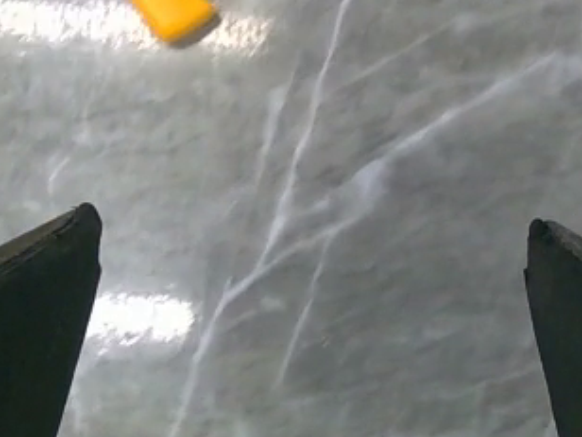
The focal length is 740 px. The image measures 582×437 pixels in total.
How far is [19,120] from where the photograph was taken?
263mm

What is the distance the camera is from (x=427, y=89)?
0.858 ft

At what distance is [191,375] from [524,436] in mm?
126

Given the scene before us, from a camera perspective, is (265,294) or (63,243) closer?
(63,243)

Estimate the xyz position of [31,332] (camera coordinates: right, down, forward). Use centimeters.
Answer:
(-4.1, 1.8, 12.2)

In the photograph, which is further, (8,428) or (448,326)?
(448,326)

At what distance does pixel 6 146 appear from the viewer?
10.39 inches

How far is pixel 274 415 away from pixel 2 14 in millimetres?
172

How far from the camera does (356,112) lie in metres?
0.263

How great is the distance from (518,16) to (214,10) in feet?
0.359

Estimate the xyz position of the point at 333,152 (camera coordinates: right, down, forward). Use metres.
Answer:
(0.016, -0.024, 0.265)

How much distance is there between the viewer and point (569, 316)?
4.73 inches

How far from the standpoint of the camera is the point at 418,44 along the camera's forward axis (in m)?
0.259

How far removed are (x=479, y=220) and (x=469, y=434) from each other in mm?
81

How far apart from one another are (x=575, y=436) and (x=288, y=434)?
17.4 centimetres

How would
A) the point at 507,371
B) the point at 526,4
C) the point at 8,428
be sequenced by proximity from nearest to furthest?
the point at 8,428 → the point at 526,4 → the point at 507,371

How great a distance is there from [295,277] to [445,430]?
0.265 ft

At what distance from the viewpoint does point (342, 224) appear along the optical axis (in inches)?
10.58

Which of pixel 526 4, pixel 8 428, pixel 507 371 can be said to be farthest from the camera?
pixel 507 371

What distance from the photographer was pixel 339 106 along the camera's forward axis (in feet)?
0.861

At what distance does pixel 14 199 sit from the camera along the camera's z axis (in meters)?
0.267

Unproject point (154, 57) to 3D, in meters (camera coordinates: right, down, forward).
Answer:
(-0.048, -0.057, 0.259)

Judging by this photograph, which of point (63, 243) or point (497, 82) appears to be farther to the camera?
point (497, 82)
